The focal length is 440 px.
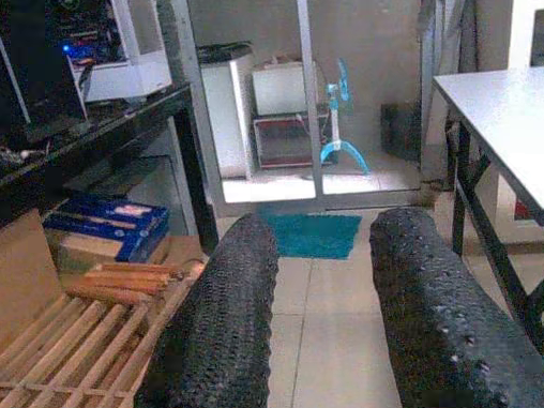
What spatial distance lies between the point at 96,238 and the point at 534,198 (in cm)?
85.3

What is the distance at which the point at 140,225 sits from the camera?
1.024m

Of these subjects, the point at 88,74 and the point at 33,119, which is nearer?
the point at 33,119

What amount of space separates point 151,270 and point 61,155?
0.941 feet

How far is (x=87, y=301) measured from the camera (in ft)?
2.586

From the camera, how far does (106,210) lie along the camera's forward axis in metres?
1.060

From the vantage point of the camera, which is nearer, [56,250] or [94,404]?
[94,404]

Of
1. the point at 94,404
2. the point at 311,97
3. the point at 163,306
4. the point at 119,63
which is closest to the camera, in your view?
the point at 94,404

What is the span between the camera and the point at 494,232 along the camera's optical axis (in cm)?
79.3

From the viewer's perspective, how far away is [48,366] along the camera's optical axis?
64.2 centimetres

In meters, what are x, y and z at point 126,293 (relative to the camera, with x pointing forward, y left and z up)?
(0.755, 0.248, -0.154)

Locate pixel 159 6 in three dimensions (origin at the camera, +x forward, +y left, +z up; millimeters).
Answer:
(1322, 343, 599)

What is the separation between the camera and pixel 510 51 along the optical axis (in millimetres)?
1194

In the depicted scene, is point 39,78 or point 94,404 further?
point 39,78

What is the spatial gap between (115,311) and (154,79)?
734 mm

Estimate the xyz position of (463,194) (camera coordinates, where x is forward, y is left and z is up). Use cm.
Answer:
(93.8, -41.8, 2.2)

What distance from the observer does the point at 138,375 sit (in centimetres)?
60.6

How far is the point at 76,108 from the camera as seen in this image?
93.9 cm

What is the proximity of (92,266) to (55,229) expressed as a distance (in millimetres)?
129

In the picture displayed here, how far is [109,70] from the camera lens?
117.3 centimetres

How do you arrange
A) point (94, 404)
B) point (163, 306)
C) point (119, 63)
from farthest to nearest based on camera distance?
point (119, 63)
point (163, 306)
point (94, 404)

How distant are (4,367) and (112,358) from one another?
0.545 feet

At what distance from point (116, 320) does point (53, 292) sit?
212mm
